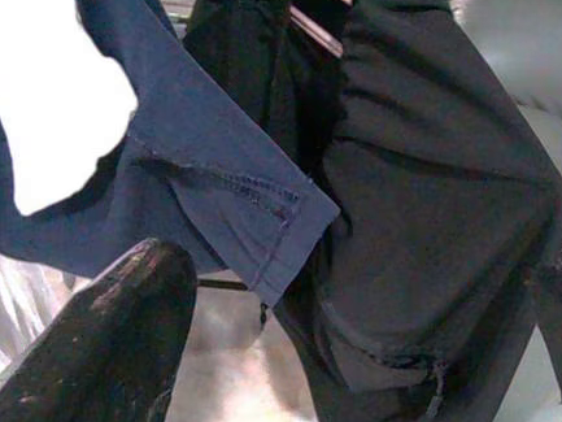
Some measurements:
[request] What depth would a depth sensor at the camera report for the spot at <113, 312>?
[reply] 0.074 metres
[request] What depth would a depth sensor at the camera report for the spot at <56, 47>?
[reply] 0.290 metres
[request] What depth would a depth sensor at the camera report for the spot at <342, 264>?
[reply] 0.332 metres
[request] What depth would a depth sensor at the camera report for the spot at <480, 313>?
[reply] 0.313 metres
[request] What depth would a depth sensor at the camera report for the spot at <183, 190>?
[reply] 0.307 metres
[request] What depth would a depth sensor at the camera report for the spot at <508, 229>?
[reply] 0.279 metres
[request] Depth of the spot at <216, 101> from the viewer?
[reply] 0.264 metres
[request] Checking: how far is the spot at <183, 190> from the spot at <113, 312>?
[reply] 0.237 metres
